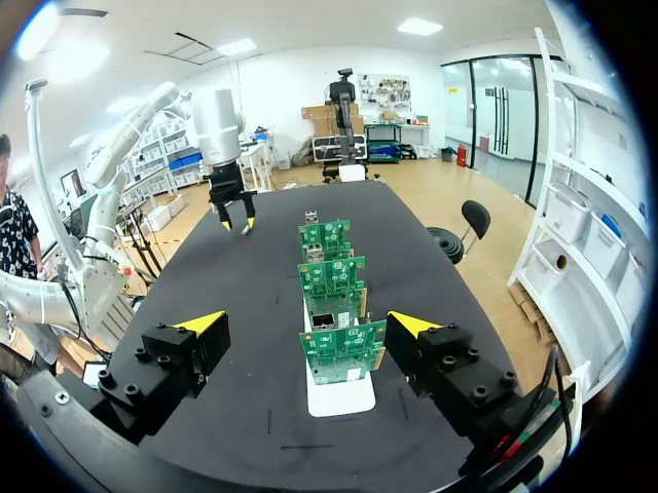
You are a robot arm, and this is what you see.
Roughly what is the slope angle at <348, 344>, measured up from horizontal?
90°
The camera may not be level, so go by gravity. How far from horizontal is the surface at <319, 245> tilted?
89°
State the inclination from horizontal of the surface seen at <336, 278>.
89°
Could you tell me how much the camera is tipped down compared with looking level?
35°
